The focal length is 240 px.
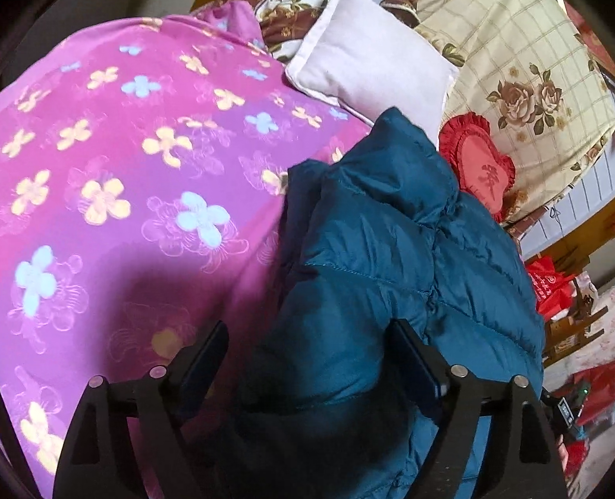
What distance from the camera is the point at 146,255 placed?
0.381 feet

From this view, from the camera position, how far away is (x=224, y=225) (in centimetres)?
15.4

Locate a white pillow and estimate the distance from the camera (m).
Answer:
(372, 61), 0.347 m

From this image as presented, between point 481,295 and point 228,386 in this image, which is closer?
point 228,386

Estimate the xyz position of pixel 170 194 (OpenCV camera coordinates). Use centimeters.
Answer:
(-9.3, -3.8, 14.2)

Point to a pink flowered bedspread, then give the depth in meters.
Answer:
(113, 170), 0.123 meters

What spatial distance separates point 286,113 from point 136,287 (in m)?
0.262

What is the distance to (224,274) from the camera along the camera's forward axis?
0.138 m

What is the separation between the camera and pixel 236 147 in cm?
19.5

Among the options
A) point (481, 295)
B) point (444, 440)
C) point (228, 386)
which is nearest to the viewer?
point (444, 440)

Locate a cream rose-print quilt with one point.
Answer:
[524, 73]

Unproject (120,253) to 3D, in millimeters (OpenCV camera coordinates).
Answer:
(-107, 1, 107)

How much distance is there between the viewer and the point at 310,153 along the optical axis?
250 millimetres

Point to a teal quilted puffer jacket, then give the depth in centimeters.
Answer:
(380,248), 11.6 centimeters

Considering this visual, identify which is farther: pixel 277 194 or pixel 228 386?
pixel 277 194

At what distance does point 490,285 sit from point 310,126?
10.60 inches

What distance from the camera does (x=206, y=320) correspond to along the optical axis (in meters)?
0.119

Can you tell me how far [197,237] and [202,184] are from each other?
0.146 feet

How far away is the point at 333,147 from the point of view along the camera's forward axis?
28.5 centimetres

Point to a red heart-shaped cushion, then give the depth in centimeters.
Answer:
[482,166], 63.2 centimeters

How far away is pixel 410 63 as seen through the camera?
1.218 ft

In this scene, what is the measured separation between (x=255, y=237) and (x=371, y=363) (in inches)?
4.32
